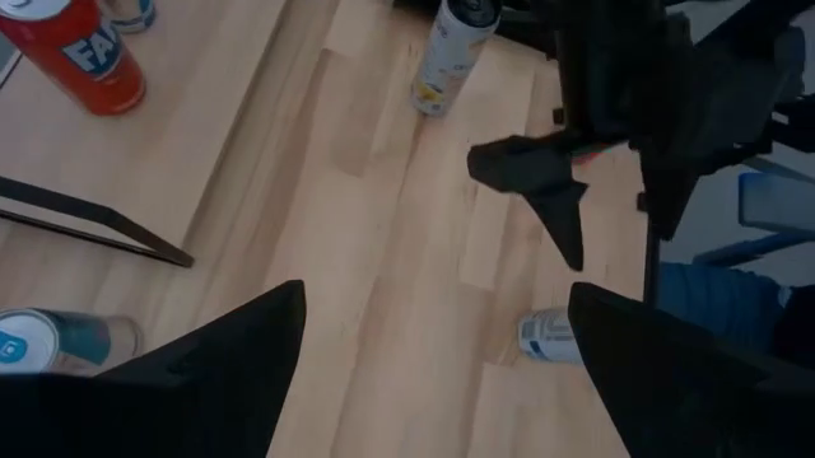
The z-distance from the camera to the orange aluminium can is 29.3 cm.
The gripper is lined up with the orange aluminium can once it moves 25.8 cm left and 8.7 cm up.
